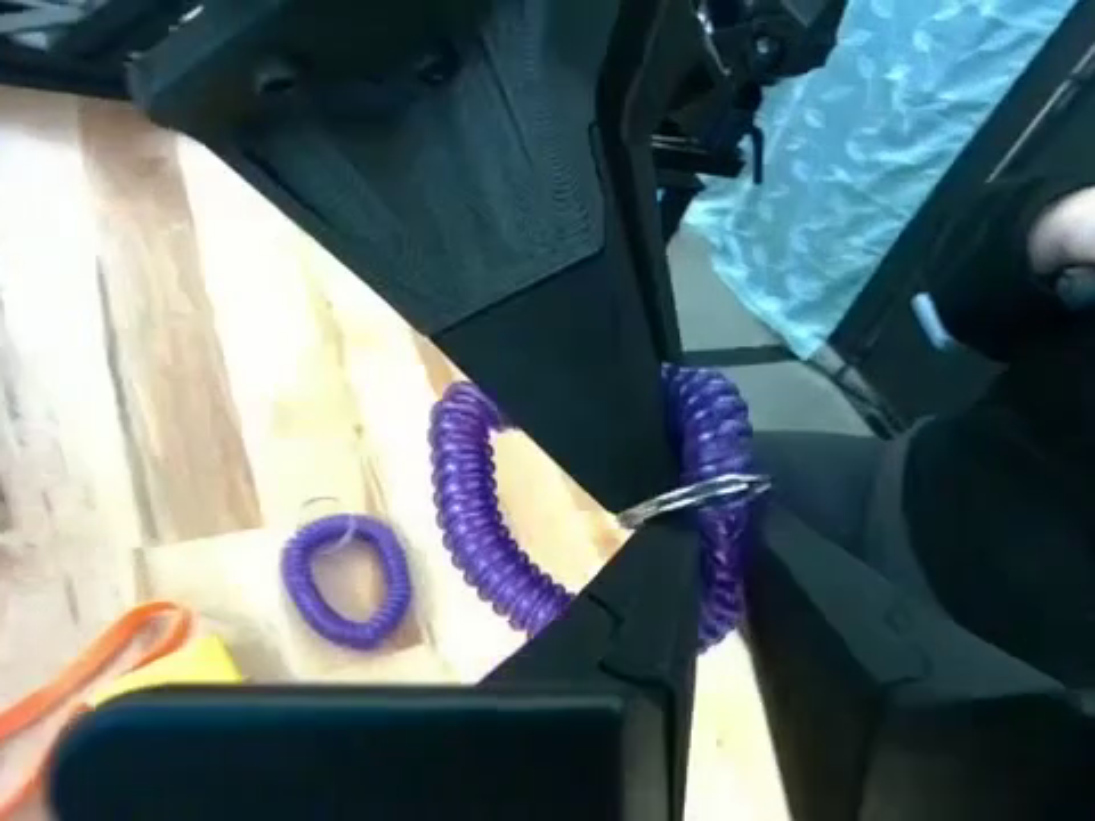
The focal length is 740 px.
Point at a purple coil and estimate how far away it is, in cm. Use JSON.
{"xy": [352, 635], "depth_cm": 26.7}
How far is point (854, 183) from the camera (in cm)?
235.4
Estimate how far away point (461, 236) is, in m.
0.100
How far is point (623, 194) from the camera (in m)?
0.115
